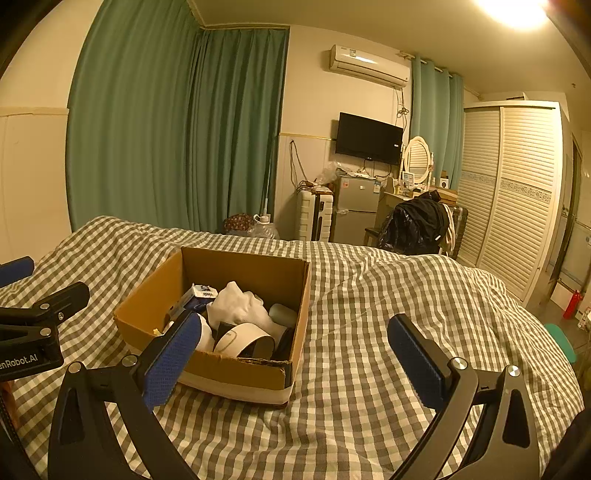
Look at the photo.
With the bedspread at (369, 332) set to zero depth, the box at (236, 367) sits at -14.1 cm.
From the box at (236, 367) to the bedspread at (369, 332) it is 22.2 cm.
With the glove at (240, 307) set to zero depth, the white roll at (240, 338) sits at -9.4 cm.
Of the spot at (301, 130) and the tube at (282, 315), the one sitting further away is the spot at (301, 130).
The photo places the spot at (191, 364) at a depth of 19.1 cm.
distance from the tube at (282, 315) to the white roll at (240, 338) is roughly 11.7 cm
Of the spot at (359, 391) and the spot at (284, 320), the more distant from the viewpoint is the spot at (284, 320).
